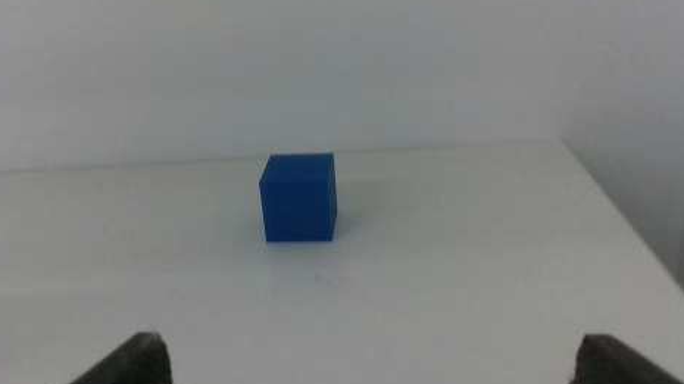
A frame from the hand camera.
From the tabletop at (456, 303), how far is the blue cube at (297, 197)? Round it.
Best guess: 0.14 m.
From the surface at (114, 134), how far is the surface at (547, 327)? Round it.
Best guess: 0.46 m.
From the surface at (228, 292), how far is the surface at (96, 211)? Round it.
Best guess: 0.19 m.
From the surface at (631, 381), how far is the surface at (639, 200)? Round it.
Best guess: 0.65 m.
